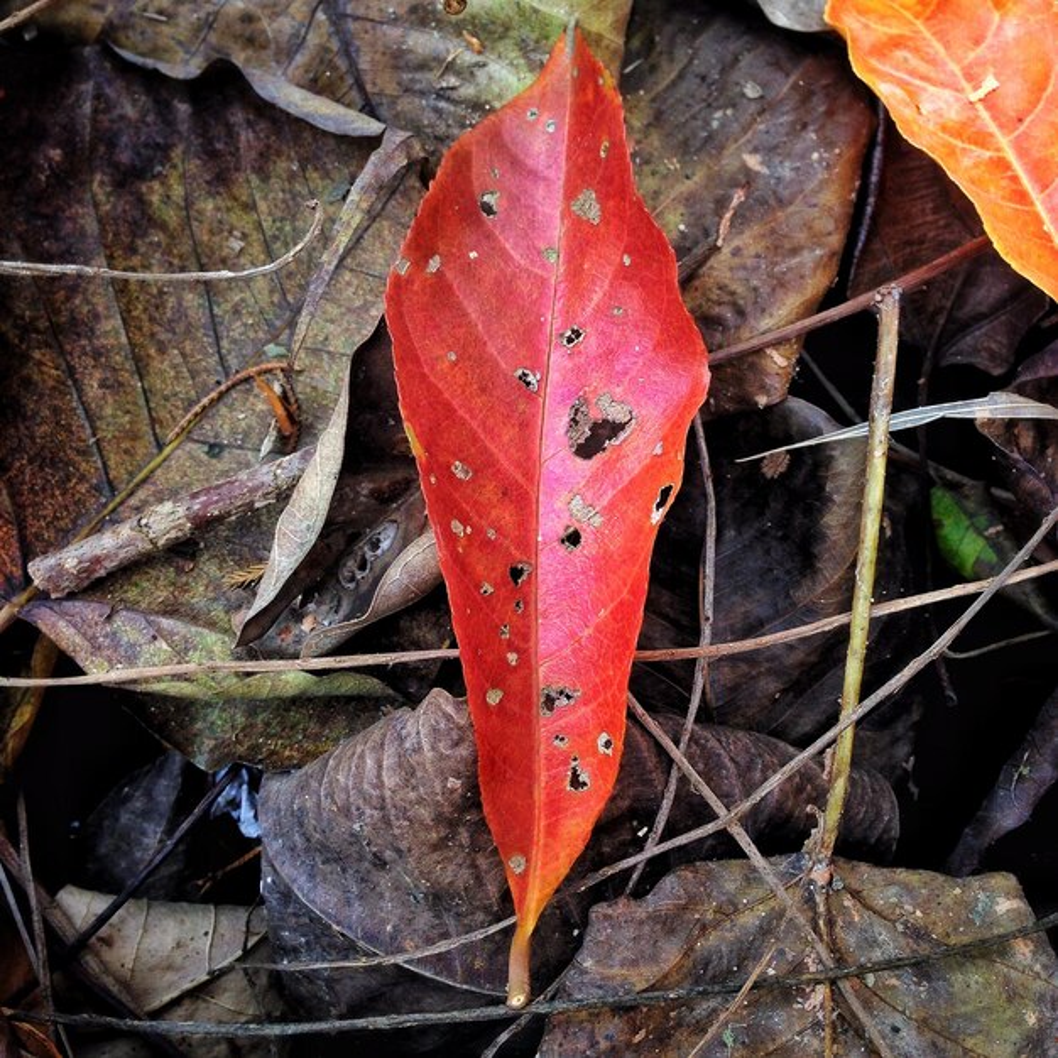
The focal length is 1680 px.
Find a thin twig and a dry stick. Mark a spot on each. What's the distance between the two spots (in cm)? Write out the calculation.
Thin twig: at (541, 1006), depth ≈ 21.0 cm
Dry stick: at (861, 567), depth ≈ 22.0 cm
Difference in the image plane ≈ 6.9 cm
Depth difference = 22.0 - 21.0 = 1.0 cm
Total distance = sqrt(difference in the image plane^2 + depth difference^2) = sqrt(6.9^2 + 1.0^2) = 7.0 cm
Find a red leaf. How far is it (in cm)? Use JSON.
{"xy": [541, 448], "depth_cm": 19.9}
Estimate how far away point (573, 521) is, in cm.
20.1
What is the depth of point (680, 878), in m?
0.218
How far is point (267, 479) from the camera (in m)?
0.227
